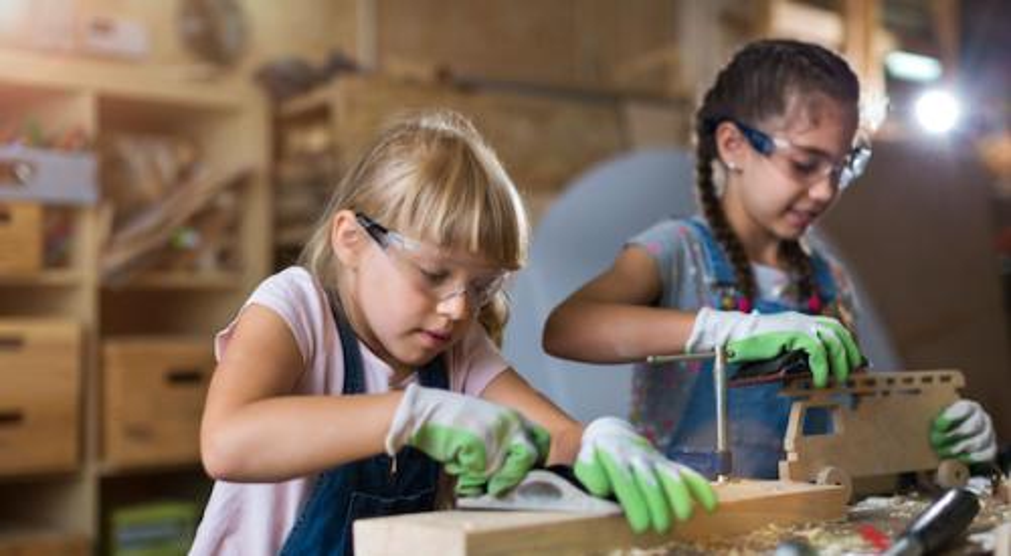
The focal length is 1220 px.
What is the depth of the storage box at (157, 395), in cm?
317.0
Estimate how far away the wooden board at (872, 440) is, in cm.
133.0
